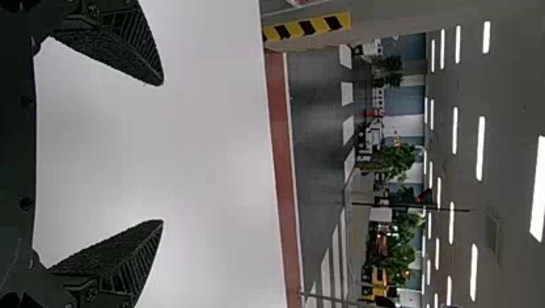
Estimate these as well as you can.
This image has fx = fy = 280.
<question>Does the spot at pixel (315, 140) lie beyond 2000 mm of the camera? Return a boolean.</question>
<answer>True</answer>
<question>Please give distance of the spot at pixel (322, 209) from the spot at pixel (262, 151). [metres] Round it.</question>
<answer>4.31</answer>
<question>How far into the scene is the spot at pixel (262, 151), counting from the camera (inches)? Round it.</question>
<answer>24</answer>
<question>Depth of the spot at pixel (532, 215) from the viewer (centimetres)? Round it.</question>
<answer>347</answer>
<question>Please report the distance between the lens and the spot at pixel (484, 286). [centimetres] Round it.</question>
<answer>538</answer>
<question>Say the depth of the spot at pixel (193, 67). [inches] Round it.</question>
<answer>16</answer>
